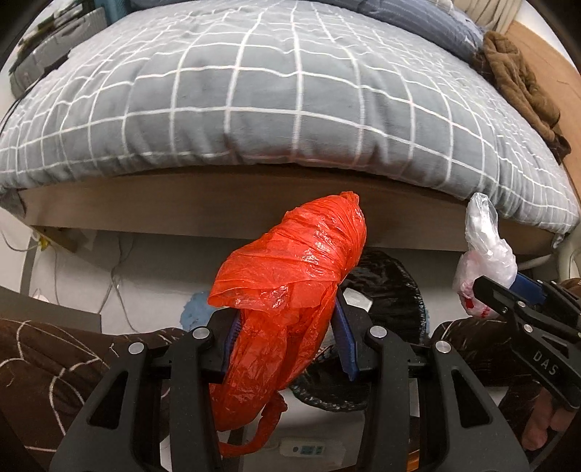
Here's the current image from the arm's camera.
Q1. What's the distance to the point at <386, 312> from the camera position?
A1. The point at <386, 312> has a depth from the camera of 42.5 cm.

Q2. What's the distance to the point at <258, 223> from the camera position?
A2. The point at <258, 223> has a depth from the camera of 30.4 cm.

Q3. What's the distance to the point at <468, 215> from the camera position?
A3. The point at <468, 215> has a depth from the camera of 12.9 cm.

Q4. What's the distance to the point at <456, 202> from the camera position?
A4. The point at <456, 202> has a depth from the camera of 22.7 cm.

